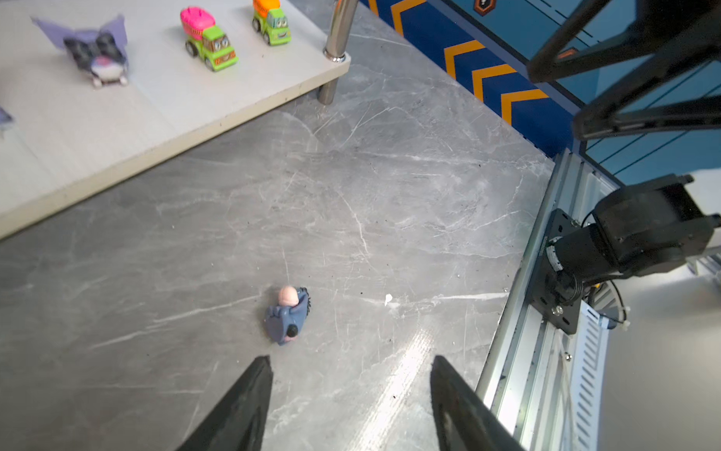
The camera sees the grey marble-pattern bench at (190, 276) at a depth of 23.1cm.
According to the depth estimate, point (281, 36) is 30.4cm from the camera.
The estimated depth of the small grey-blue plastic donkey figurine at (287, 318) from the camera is 21.4cm.
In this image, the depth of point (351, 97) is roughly 42.1cm.
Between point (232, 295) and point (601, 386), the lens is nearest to point (232, 295).
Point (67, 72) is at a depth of 20.6cm.
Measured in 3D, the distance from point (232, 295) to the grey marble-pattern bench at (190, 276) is 4.1cm.
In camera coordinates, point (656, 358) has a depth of 38.4cm.
